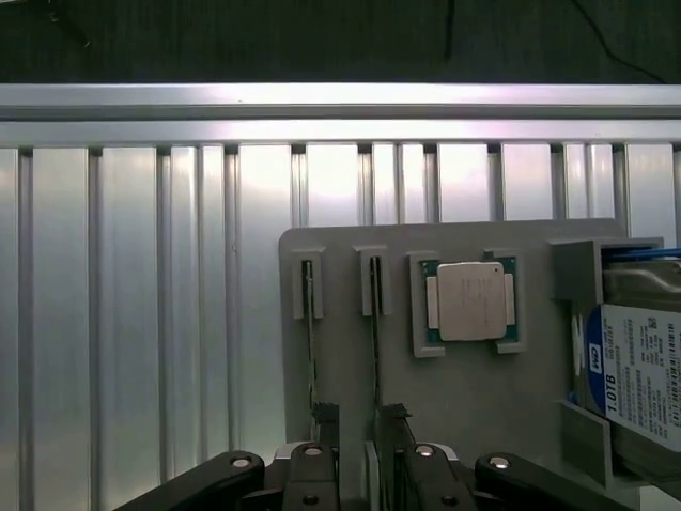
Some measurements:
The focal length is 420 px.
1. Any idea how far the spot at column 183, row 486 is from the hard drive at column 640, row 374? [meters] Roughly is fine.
0.20 m or so.
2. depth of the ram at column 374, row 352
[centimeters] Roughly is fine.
Depth: 23 cm.
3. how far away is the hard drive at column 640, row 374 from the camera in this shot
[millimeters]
I'd say 191 mm.
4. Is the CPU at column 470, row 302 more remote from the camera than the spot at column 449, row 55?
No
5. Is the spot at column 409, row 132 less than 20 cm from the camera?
No
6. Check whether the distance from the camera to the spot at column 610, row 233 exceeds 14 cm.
Yes
